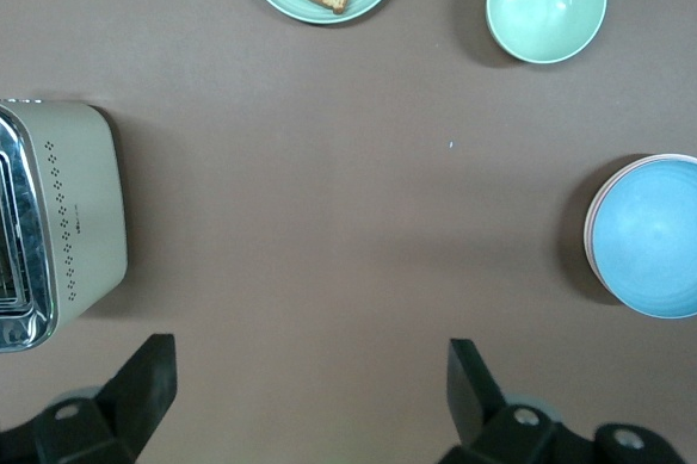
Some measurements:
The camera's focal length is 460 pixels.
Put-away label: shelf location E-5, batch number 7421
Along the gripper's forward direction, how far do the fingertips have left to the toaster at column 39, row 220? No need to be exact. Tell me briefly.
Looks like 0.27 m.

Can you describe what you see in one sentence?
My two dark gripper fingers are over a plain grey-brown surface with a pale toaster, a mint green bowl, blue dishware and part of a plate with some food on it.

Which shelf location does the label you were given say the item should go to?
The item should go to shelf location E-5.

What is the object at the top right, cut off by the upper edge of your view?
It is a mint green bowl.

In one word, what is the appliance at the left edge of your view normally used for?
Toasting

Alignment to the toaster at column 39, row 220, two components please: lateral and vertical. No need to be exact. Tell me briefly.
Shift 0.28 m left and 0.01 m up.

